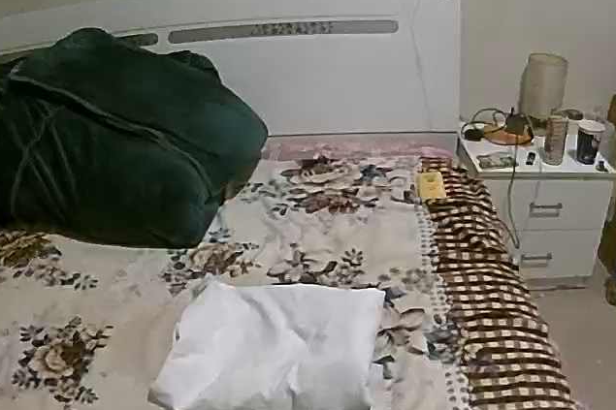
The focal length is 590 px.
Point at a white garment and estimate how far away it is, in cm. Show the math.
Pixel: (255, 353)
Edge pixels: (172, 346), (372, 361)
Size in pixels = √((372 - 172)² + (361 - 346)²) = 201 px
Real size ≈ 21.0 cm
Depth = focal length × real size / size in pixels = 590 × 21.0 / 201 = 61.6 cm
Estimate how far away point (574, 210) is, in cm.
163.2
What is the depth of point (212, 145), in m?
1.307
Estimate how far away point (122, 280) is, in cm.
107.8
